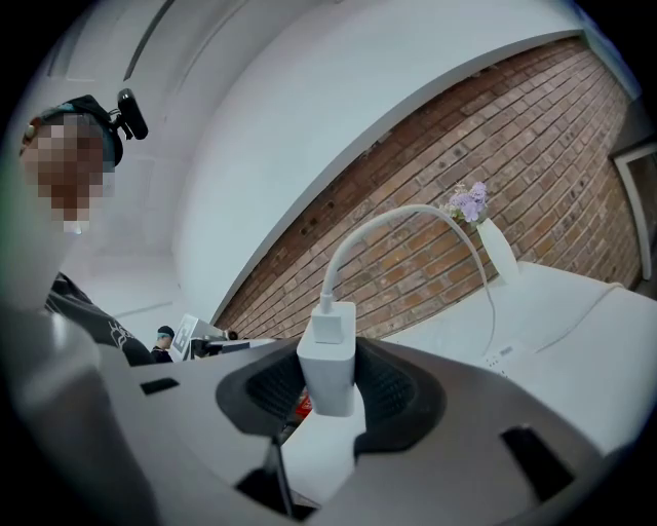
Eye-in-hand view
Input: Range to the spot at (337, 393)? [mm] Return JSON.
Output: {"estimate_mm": 95}
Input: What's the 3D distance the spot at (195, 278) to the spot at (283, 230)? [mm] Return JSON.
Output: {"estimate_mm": 1428}
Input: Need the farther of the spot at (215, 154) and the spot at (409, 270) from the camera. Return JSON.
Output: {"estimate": "spot at (215, 154)"}
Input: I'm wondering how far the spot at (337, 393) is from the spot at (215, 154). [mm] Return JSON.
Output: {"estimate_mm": 1626}
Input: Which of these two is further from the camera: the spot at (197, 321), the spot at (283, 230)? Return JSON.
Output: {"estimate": "spot at (283, 230)"}
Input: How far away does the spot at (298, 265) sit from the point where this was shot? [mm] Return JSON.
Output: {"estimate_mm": 829}
